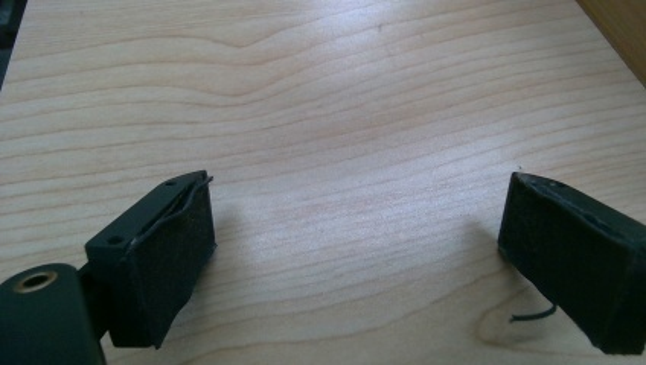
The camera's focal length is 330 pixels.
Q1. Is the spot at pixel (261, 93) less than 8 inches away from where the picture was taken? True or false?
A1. True

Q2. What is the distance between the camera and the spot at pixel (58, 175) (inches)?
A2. Approx. 4.3 inches

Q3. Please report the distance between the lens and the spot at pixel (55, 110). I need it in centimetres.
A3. Approx. 12.1 centimetres

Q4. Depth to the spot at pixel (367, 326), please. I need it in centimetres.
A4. Approx. 8.9 centimetres

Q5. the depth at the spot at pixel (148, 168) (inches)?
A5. Approx. 4.3 inches

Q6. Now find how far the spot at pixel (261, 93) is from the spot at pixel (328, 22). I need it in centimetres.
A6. Approx. 4.5 centimetres

